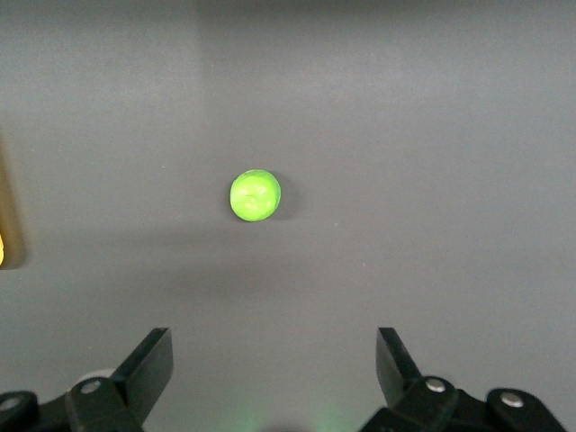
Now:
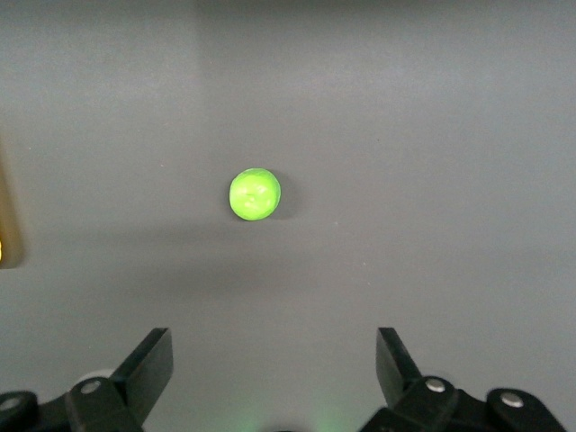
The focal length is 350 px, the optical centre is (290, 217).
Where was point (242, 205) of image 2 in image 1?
[243, 206]
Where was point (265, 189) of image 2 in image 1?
[265, 190]
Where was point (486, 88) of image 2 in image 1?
[484, 90]
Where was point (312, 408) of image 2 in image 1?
[312, 408]
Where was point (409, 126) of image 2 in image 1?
[408, 128]
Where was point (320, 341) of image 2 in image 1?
[320, 342]
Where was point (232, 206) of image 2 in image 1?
[233, 207]
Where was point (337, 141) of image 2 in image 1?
[337, 143]
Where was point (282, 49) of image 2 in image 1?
[282, 52]
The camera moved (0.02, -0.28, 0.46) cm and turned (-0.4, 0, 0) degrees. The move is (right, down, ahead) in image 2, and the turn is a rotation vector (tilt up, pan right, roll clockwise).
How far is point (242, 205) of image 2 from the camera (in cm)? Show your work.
In image 1: (243, 206)
Lens distortion: small
Without the rotation = (243, 206) rotated by (0.4, 0, 0) degrees = (243, 204)
Parallax in x = 243 − 242 = 1 px, too small to triangulate
Depth by eye ≈ 49.2 cm
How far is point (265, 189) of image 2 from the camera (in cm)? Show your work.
In image 1: (265, 190)
Lens distortion: small
Without the rotation = (265, 190) rotated by (0.4, 0, 0) degrees = (265, 188)
Parallax in y = 188 − 189 = -1 px, too small to triangulate
Depth by eye ≈ 49.1 cm
